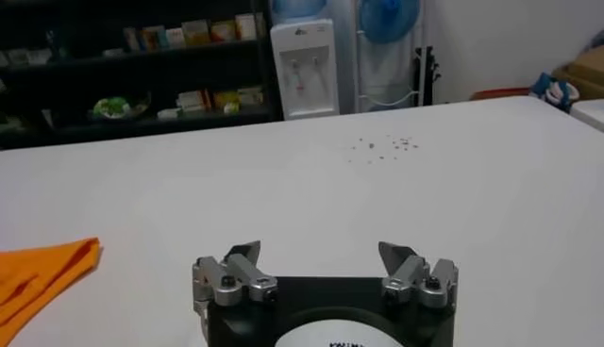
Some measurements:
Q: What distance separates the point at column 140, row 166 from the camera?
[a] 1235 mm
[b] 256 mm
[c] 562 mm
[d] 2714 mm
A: c
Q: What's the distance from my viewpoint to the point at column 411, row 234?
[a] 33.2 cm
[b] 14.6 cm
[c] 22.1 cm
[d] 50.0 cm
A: a
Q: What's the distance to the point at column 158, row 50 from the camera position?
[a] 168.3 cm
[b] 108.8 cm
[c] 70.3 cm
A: a
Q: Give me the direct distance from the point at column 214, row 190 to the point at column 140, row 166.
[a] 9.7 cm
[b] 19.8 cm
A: b
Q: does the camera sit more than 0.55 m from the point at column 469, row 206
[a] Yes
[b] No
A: b
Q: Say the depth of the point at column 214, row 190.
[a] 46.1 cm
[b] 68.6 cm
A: a
